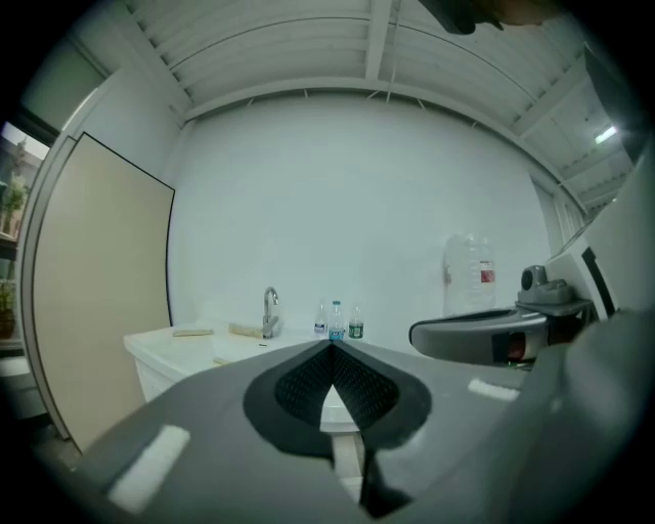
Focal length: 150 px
- Which lies at the greater depth: the spot at pixel (288, 146) or the faucet at (269, 326)?
- It's the spot at pixel (288, 146).
- Please tell me the depth of the spot at pixel (212, 325) as seen from the camera. Measure in millimetres.
- It's about 752 millimeters away.
- The spot at pixel (198, 194) is less than 2000 millimeters from camera, true? Write 1 for yes and 0 for no.
- 1
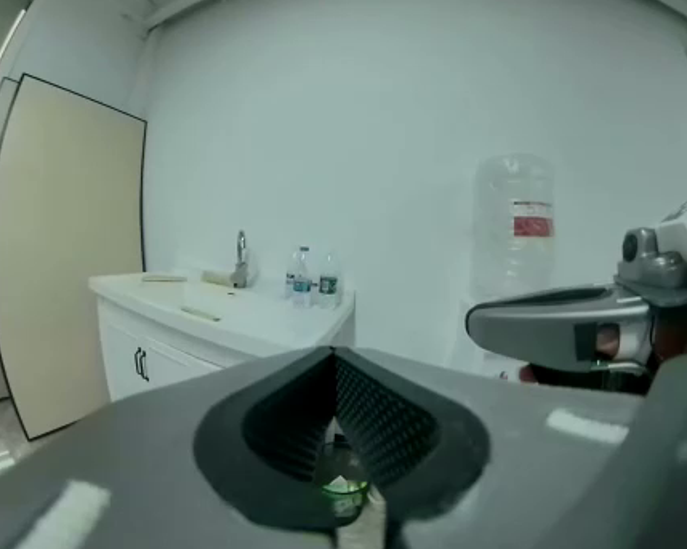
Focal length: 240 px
- Which lies at the greater depth: the spot at pixel (401, 119) or the spot at pixel (268, 215)?
- It's the spot at pixel (268, 215).
- Please tell me the depth of the spot at pixel (125, 180) as seen from the camera. Measure in millimetres.
- It's about 1153 millimeters away.
- The spot at pixel (538, 84) is less than 300 millimeters from camera, true? Write 1 for yes and 0 for no.
- 0
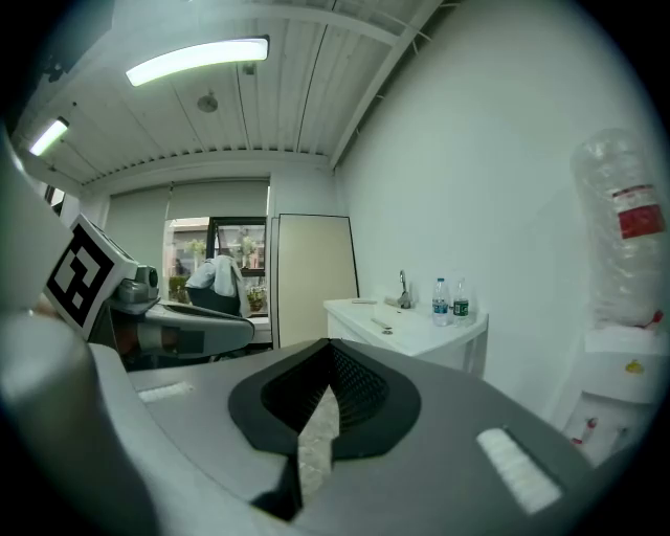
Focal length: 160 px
- Which lies at the greater depth: the spot at pixel (393, 270) or the spot at pixel (240, 137)?
- It's the spot at pixel (240, 137).
- Please tell me the depth of the spot at pixel (218, 240) as seen from the camera. Measure in millimetres.
- It's about 2260 millimeters away.
- The spot at pixel (385, 278) is less than 2000 millimeters from camera, true? Write 1 for yes and 0 for no.
- 1
